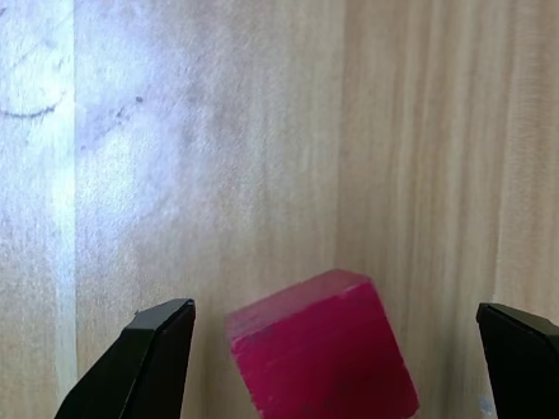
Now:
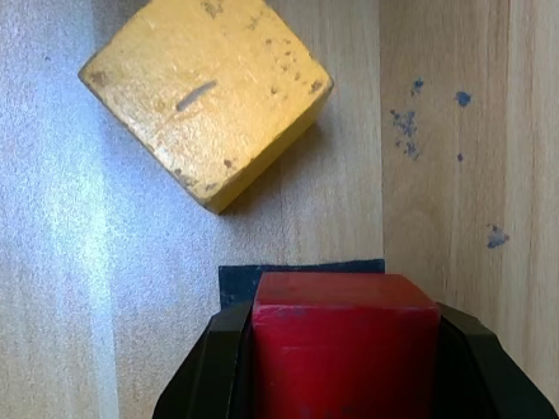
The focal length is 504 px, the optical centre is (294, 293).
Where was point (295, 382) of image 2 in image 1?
moved
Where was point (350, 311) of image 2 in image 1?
moved
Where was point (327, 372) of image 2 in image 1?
moved
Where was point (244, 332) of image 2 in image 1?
on the gripper
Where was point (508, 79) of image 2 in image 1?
out of view
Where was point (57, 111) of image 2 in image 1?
out of view
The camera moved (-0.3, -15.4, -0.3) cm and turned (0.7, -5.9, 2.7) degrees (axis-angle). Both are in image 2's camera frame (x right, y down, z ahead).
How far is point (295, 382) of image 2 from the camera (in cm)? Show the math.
Same point in image 1: it moved, so can't triangulate
Depth by eye: about 11.2 cm
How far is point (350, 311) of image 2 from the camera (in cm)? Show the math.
Same point in image 1: it moved, so can't triangulate
Depth by eye: about 10.9 cm
